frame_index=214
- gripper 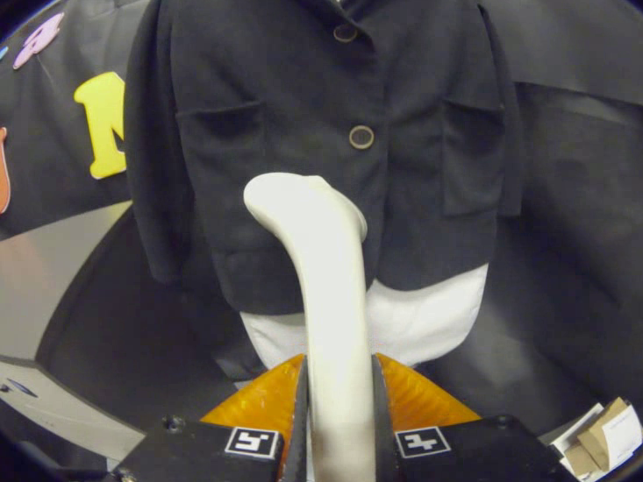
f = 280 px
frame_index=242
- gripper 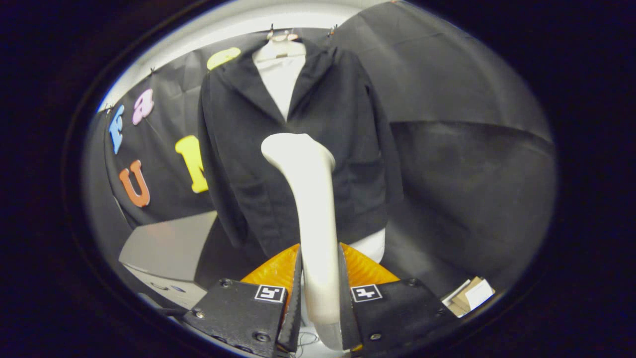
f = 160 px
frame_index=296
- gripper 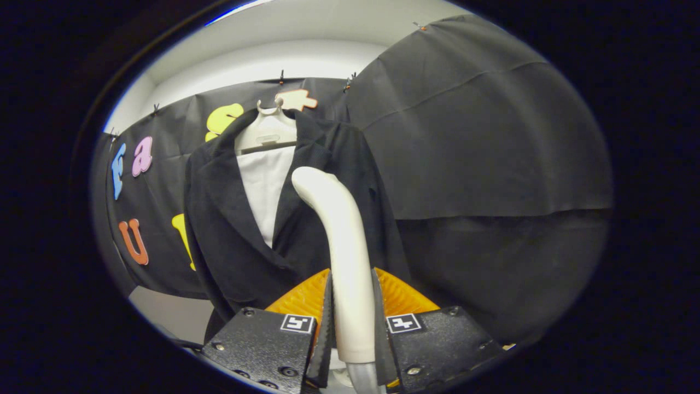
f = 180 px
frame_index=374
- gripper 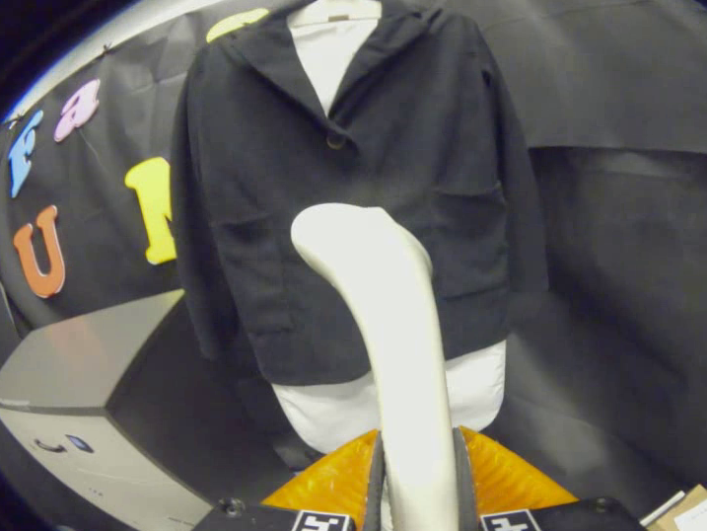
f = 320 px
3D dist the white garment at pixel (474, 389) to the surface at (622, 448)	17.3 in
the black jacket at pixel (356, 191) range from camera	13.2 in
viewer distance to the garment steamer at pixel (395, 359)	4.9 in
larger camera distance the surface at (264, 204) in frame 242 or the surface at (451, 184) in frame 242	the surface at (451, 184) in frame 242
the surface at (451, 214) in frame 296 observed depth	15.3 in
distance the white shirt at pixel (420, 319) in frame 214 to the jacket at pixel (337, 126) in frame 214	11.2 in
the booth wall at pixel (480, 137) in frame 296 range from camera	11.2 in
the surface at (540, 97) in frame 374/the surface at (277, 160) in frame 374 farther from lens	the surface at (540, 97) in frame 374
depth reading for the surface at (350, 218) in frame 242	14.3 in
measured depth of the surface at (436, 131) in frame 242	14.4 in
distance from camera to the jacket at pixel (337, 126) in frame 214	9.2 in
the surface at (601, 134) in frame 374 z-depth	13.2 in
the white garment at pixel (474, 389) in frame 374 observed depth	15.5 in
